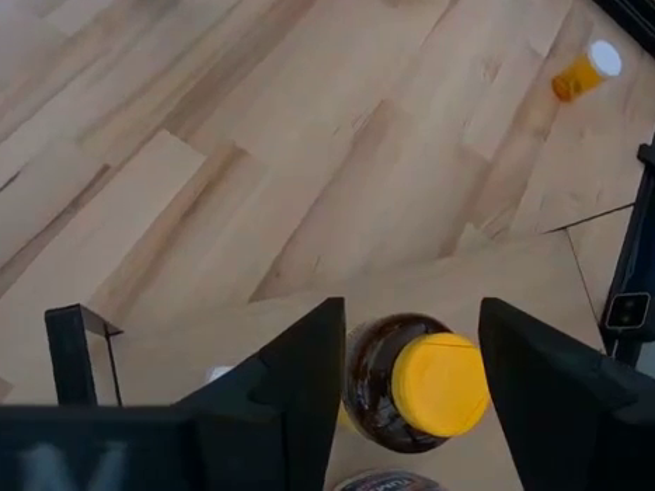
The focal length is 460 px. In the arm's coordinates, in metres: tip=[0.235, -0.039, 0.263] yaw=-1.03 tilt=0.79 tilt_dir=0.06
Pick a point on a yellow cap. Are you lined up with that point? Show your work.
Yellow cap: pixel (441, 386)
Where the gripper would land if it went straight down: (236, 373)
Gap right in the image ≈ 0.064 m
Gap up in the image ≈ -0.013 m
Image right, in the arm's axes = (cos(yaw), sin(yaw)) = (cos(-1.03), sin(-1.03)) = (0.515, -0.857)
Image up, in the arm's axes = (-sin(yaw), cos(yaw)) = (0.857, 0.515)
Move = gap right × image right + gap up × image up = 0.064 × (0.515, -0.857) + (-0.013) × (0.857, 0.515) = (0.022, -0.062) m
New position = tip + move = (0.235, -0.039) + (0.022, -0.062) = (0.257, -0.101) m
Length of the move = √(0.022² + (-0.062)²) = 0.066 m
Lined up (within 0.02 m)? 0.066 ≥ 0.02, so no
